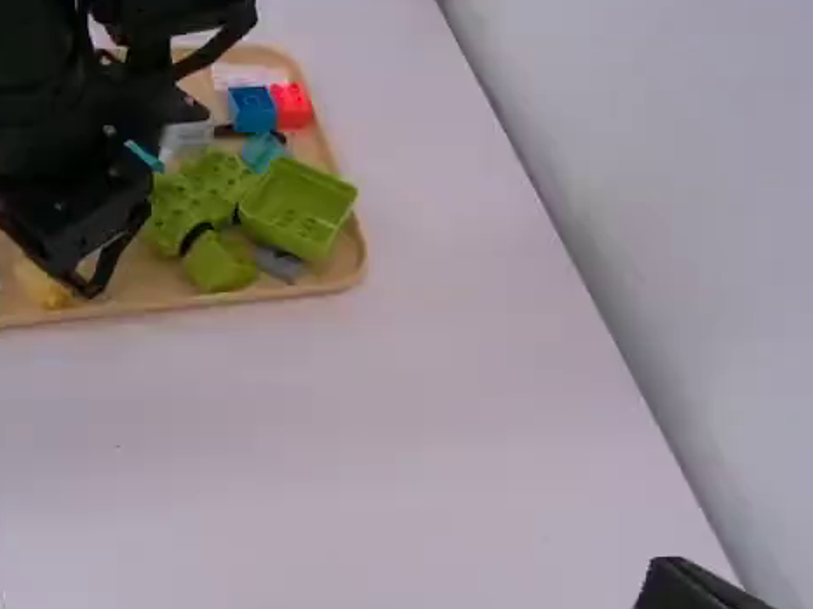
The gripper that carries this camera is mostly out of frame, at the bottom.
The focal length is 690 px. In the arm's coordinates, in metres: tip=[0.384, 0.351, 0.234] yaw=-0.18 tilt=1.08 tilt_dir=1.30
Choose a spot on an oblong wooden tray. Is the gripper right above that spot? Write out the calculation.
Oblong wooden tray: at (141, 293)
Going straight down, the gripper lands: below the picture
Offset right in the picture: about -0.072 m
Offset up in the picture: about 0.262 m
Picture right, in the arm's axes = (cos(yaw), sin(yaw)) = (cos(-0.18), sin(-0.18)) = (0.984, -0.179)
Picture up, in the arm's axes = (-sin(yaw), cos(yaw)) = (0.179, 0.984)
Move = offset right * picture right + offset up * picture up = -0.072 * (0.984, -0.179) + 0.262 * (0.179, 0.984) = (-0.024, 0.271) m
New position = tip + move = (0.384, 0.351) + (-0.024, 0.271) = (0.360, 0.622) m
Distance to move = sqrt((-0.024)^2 + 0.271^2) = 0.272 m
Lined up (within 0.02 m)? 0.272 >= 0.02, so no
